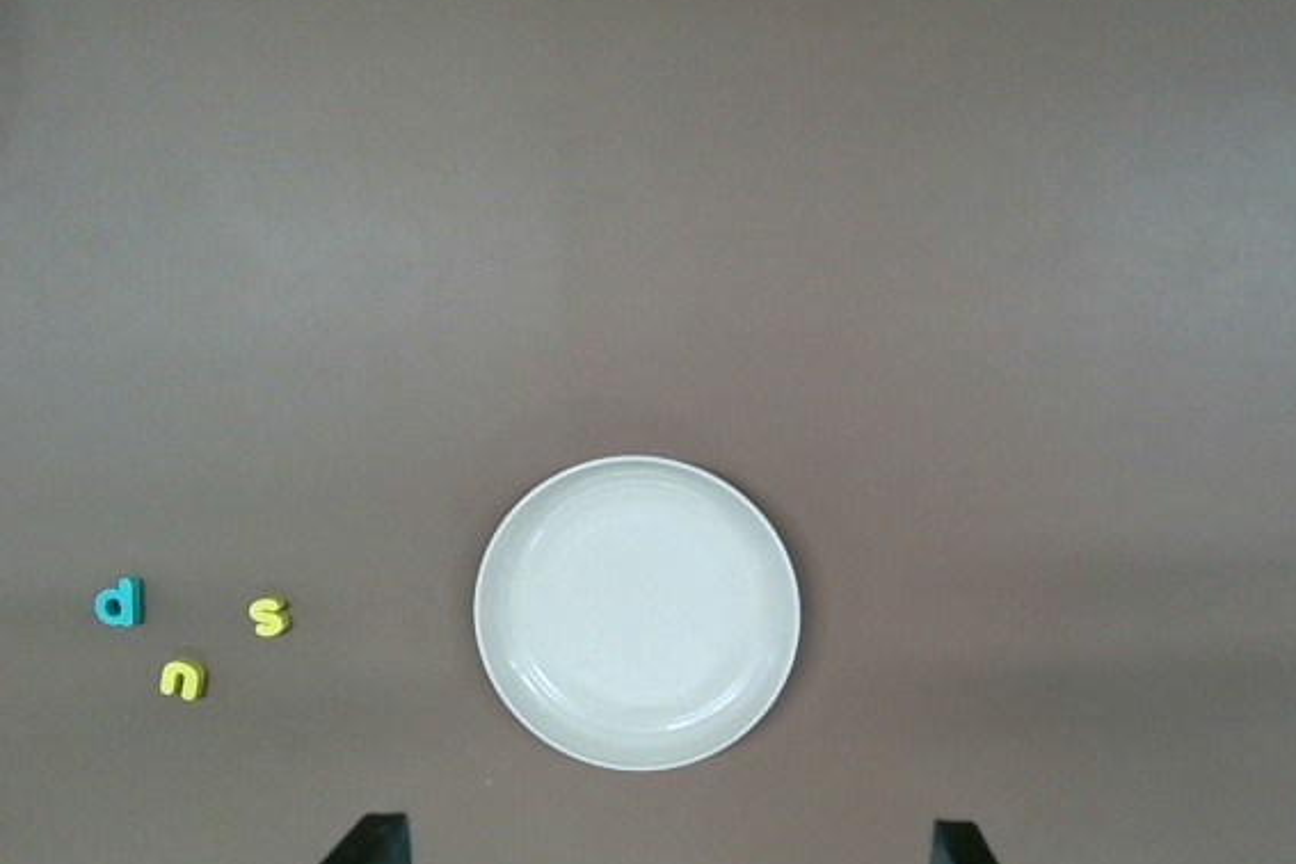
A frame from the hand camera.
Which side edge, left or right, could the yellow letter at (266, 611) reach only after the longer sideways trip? Right
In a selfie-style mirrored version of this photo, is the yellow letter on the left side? No
